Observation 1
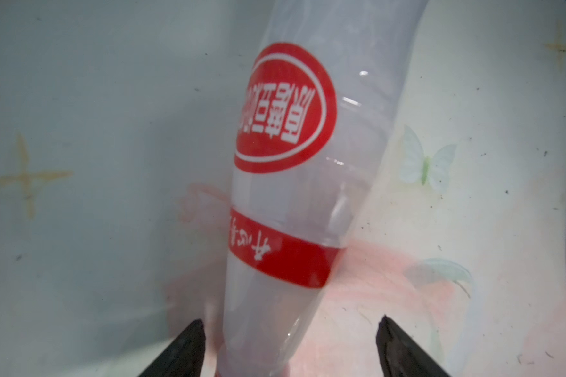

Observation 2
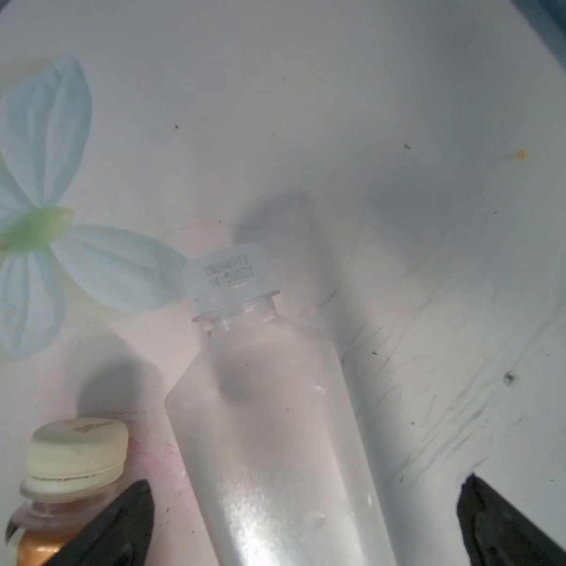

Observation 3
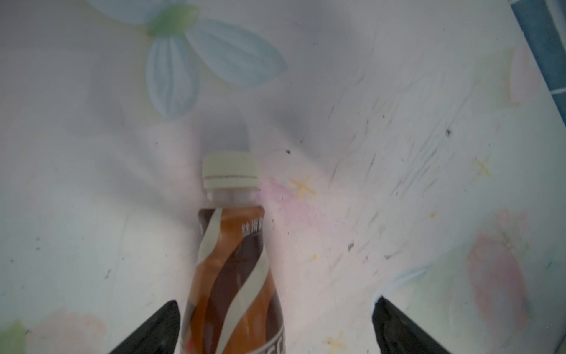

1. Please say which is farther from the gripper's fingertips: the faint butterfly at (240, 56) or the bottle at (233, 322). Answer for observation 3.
faint butterfly
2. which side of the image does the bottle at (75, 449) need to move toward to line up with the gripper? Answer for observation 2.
right
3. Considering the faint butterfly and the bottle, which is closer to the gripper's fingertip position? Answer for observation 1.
bottle
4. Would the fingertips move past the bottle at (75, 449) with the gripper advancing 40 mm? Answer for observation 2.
yes
